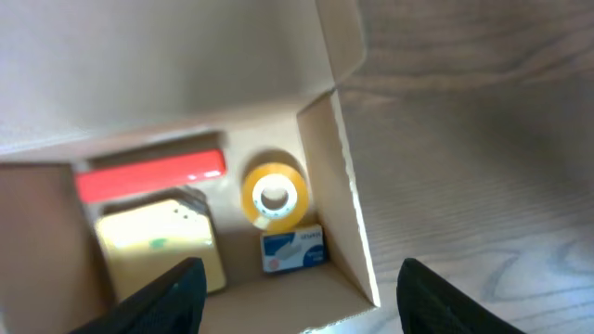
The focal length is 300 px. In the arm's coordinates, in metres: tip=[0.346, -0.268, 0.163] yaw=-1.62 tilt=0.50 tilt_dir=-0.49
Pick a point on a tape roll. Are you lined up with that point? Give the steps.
Tape roll: pixel (273, 175)
Spot straight below the gripper: (255, 206)
Error right in the picture: about 0.014 m
Error up in the picture: about 0.026 m
Picture right, in the arm's axes = (cos(yaw), sin(yaw)) = (cos(-1.62), sin(-1.62)) = (-0.049, -0.999)
Picture up, in the arm's axes = (-sin(yaw), cos(yaw)) = (0.999, -0.049)
Move = error right * picture right + error up * picture up = 0.014 * (-0.049, -0.999) + 0.026 * (0.999, -0.049) = (0.025, -0.015) m
New position = tip + move = (0.346, -0.268) + (0.025, -0.015) = (0.371, -0.283) m
Distance to move = sqrt(0.025^2 + (-0.015)^2) = 0.029 m
Lined up (within 0.02 m)? 0.029 >= 0.02, so no
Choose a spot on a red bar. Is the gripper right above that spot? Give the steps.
Red bar: pixel (104, 185)
Spot straight below the gripper: (255, 206)
Error right in the picture: about -0.106 m
Error up in the picture: about 0.019 m
Picture right, in the arm's axes = (cos(yaw), sin(yaw)) = (cos(-1.62), sin(-1.62)) = (-0.049, -0.999)
Picture up, in the arm's axes = (-sin(yaw), cos(yaw)) = (0.999, -0.049)
Move = error right * picture right + error up * picture up = -0.106 * (-0.049, -0.999) + 0.019 * (0.999, -0.049) = (0.024, 0.105) m
New position = tip + move = (0.346, -0.268) + (0.024, 0.105) = (0.370, -0.163) m
Distance to move = sqrt(0.024^2 + 0.105^2) = 0.108 m
Lined up (within 0.02 m)? 0.108 >= 0.02, so no
